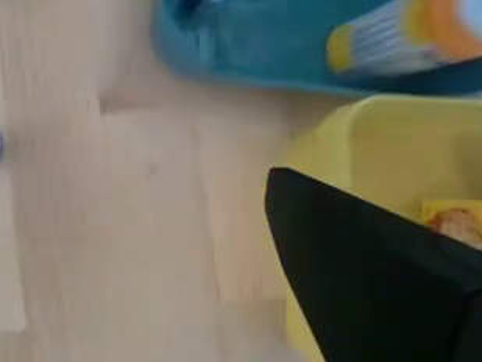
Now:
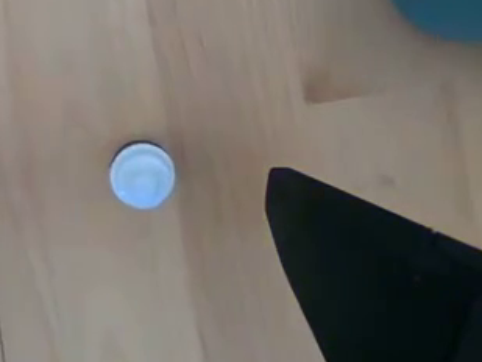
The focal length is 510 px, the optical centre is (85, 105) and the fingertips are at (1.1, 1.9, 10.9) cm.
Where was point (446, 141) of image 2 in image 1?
[189, 143]
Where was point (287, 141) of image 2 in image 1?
[87, 136]
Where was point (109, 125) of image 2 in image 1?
out of view
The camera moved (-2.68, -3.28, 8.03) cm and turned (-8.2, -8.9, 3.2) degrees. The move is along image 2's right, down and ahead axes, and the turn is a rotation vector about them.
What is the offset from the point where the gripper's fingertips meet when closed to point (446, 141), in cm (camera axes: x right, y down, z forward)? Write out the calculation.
In image 1: (189, 143)
Lens distortion: small
With the camera's turn undone = (189, 143) rotated by (8.2, 8.9, -3.2) degrees = (275, 61)
Shift in x = 275 − 446 = -171 px
Pixels from centre = 275 − 85 = 190 px
Depth = (focal length × move right − pixels from centre × move ahead) / shift = (510 × (-2.68) − 190 × 8.03) / (-171) = (-1366.8 − 1525.7) / (-171) = -2892.5 / (-171) = 16.9 cm
Right of the camera ≈ 12.1 cm
Down from the camera ≈ 1.2 cm
Offset = (right, down, depth) − fingertips = (12.1, 1.2, 16.9) − (1.1, 1.9, 10.9) = (11.0, -0.7, 6.0) cm
If I closed now, would that point be between the fingertips? no
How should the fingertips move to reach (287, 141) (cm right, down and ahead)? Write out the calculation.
In image 1: (87, 136)
Lens distortion: small
With the camera's turn undone = (87, 136) rotated by (8.2, 8.9, -3.2) degrees = (167, 60)
Shift in x = 167 − 287 = -120 px
Pixels from centre = 167 − 85 = 82 px
Depth = (focal length × move right − pixels from centre × move ahead) / shift = (510 × (-2.68) − 82 × 8.03) / (-120) = (-1366.8 − 658.46) / (-120) = -2025.26 / (-120) = 16.9 cm
Right of the camera = (x − centre x) × depth / focal length = (287 − 85) × 16.9 / 510 = 6.7 cm
Down from the camera = (y − centre y) × depth / focal length = (141 − 105) × 16.9 / 510 = 1.2 cm
Offset = (right, down, depth) − fingertips = (6.7, 1.2, 16.9) − (1.1, 1.9, 10.9) = (5.6, -0.7, 6.0) cm
If I closed now, would that point be between the fingertips? no
